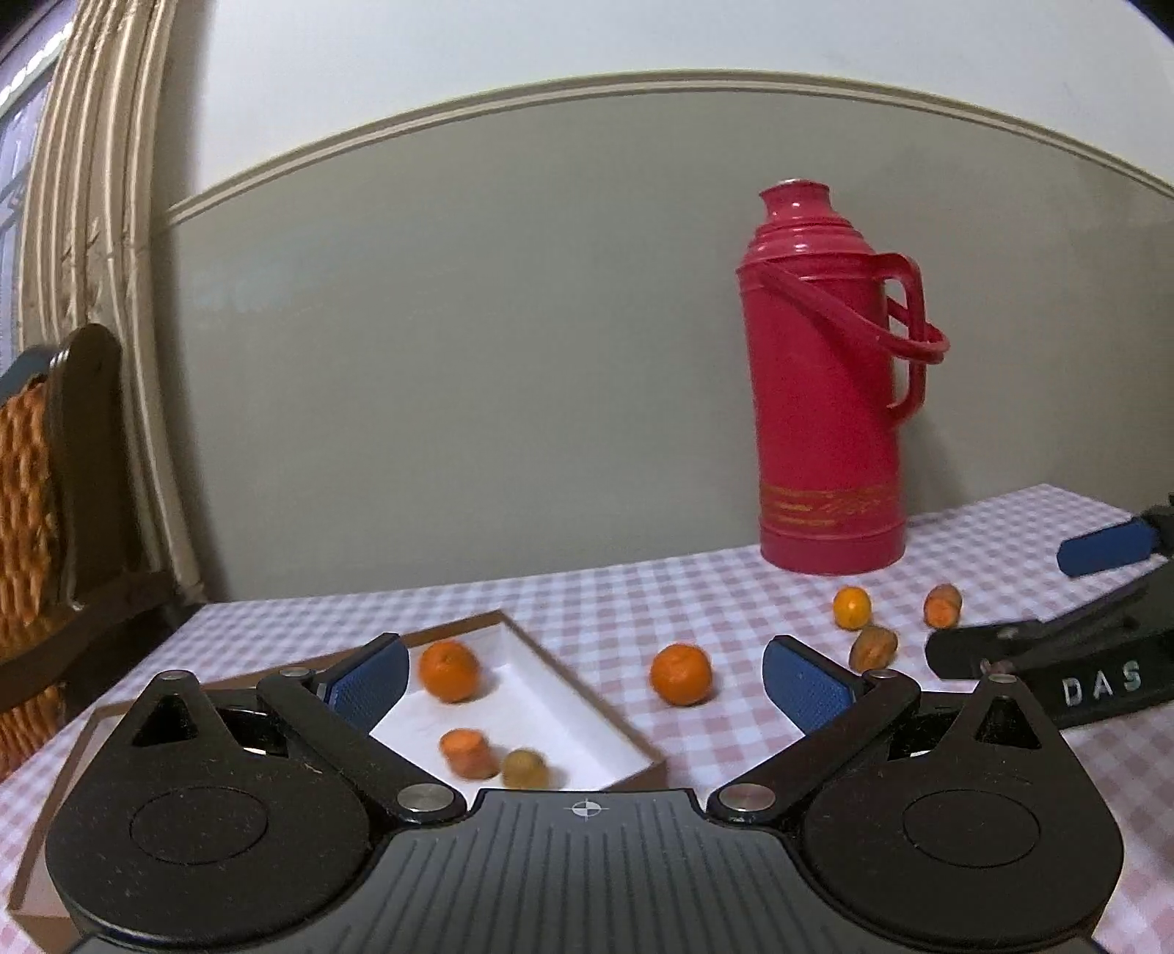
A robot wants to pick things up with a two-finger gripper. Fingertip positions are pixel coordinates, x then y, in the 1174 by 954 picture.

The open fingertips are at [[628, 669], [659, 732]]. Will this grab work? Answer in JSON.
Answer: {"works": false, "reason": "slips"}

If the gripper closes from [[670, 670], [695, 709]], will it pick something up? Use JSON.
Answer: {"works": true}

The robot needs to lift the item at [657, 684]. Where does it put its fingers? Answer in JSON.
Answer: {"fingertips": [[622, 702], [736, 671]]}

